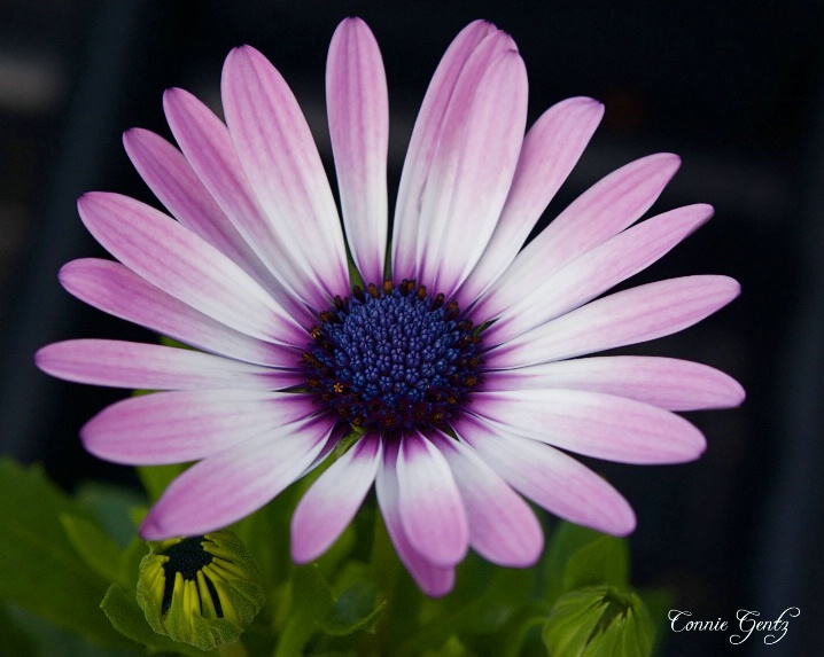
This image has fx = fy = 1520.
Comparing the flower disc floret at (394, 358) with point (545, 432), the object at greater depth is the flower disc floret at (394, 358).
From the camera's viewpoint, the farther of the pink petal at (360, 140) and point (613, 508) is the pink petal at (360, 140).
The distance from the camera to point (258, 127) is 0.129m.
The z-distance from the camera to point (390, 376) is 0.144m.
